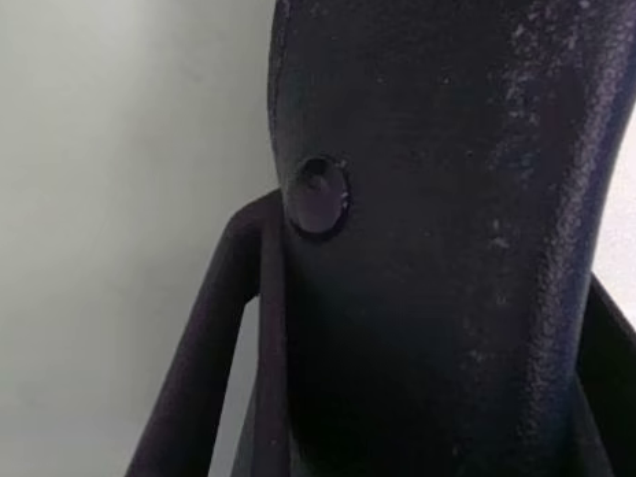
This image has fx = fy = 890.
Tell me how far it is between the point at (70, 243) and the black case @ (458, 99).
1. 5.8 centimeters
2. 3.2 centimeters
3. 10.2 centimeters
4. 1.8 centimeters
3.
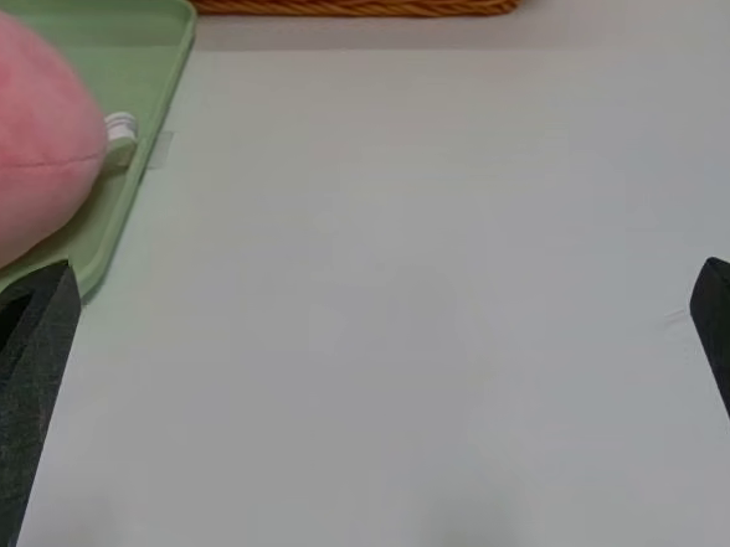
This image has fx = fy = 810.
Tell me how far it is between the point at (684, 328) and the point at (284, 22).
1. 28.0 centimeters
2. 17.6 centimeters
1.
